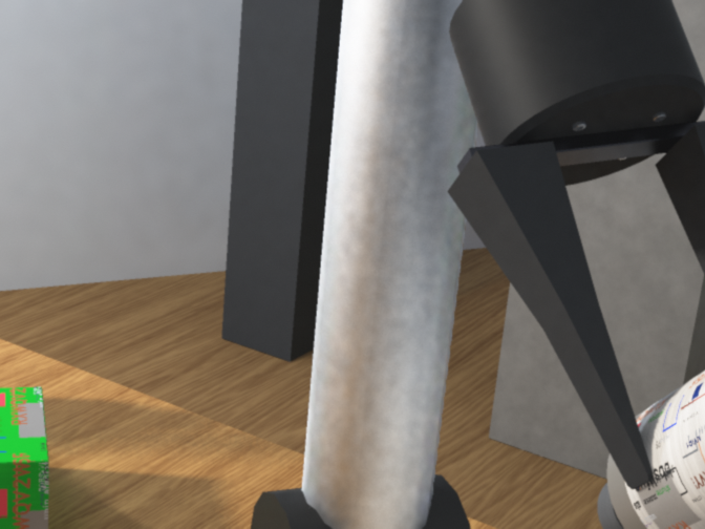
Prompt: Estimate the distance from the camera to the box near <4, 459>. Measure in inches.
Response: 36.6

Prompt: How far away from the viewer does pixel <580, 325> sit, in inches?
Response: 17.5

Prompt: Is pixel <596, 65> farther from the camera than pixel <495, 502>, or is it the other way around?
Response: pixel <495, 502>

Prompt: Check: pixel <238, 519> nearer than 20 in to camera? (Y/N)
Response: N.

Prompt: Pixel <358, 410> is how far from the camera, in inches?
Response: 27.5

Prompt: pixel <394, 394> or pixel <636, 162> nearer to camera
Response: pixel <636, 162>

